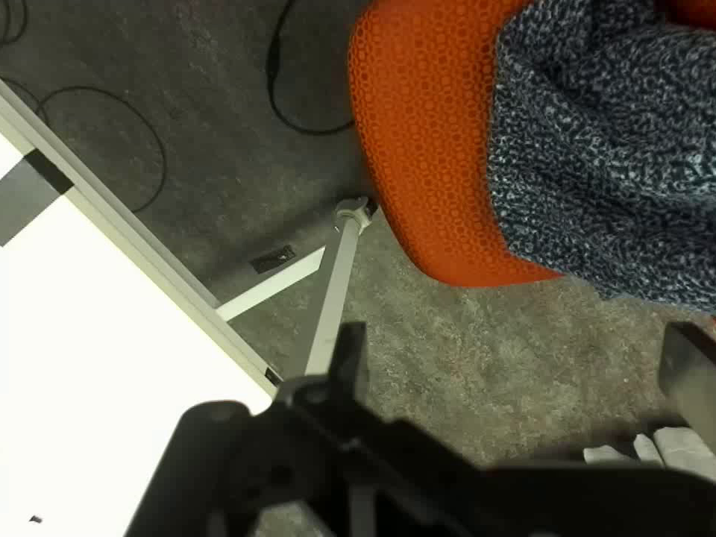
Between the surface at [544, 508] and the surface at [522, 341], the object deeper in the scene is the surface at [522, 341].
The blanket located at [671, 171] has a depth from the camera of 507 millimetres.
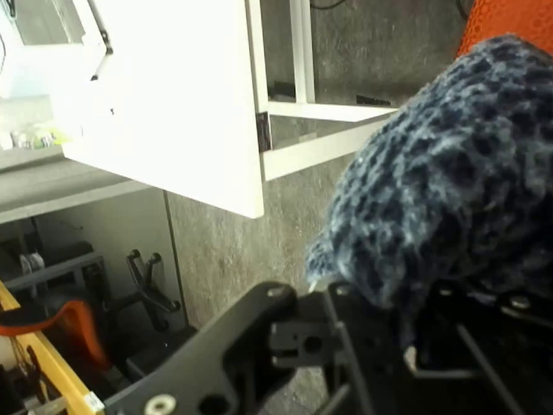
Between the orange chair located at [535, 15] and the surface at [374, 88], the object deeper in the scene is the surface at [374, 88].
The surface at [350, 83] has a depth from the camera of 1667 millimetres.
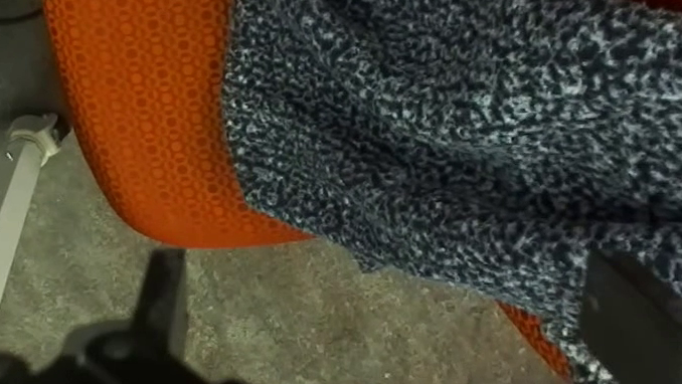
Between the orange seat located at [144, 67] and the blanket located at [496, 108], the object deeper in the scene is the orange seat.
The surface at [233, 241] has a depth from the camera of 992 millimetres.
